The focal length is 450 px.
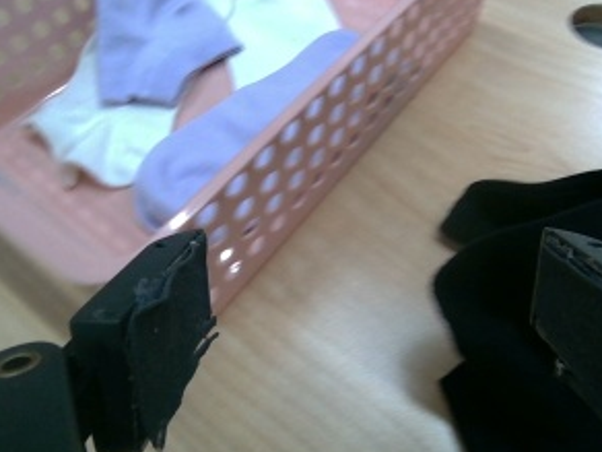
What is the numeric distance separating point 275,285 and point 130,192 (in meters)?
0.099

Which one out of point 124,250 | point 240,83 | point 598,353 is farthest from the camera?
point 240,83

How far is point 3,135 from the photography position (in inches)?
10.97

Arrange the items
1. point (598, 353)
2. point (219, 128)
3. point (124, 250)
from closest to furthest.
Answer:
point (598, 353) < point (124, 250) < point (219, 128)

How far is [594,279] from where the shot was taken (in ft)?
0.233

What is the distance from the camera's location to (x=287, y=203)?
0.664ft

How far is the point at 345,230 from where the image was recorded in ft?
0.741

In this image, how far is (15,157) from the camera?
26.9 cm

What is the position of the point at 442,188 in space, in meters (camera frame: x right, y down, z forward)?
(0.075, -0.020, 0.233)

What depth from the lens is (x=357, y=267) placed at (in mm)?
215

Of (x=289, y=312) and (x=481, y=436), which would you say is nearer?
(x=481, y=436)

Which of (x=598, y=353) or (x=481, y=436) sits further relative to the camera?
(x=481, y=436)

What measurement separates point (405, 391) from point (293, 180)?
101mm

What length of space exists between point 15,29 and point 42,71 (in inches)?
1.05

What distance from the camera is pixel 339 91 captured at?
185 mm

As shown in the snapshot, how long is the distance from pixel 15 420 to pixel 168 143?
0.714 ft

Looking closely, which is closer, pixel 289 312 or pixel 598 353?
pixel 598 353

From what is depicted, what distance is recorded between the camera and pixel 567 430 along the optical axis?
156mm

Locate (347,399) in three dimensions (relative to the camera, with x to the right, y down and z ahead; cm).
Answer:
(2.0, 7.2, 18.5)

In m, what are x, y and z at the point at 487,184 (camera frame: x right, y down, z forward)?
(0.090, -0.020, 0.210)

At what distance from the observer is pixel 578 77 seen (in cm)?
26.4

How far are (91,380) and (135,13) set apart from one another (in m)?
0.285
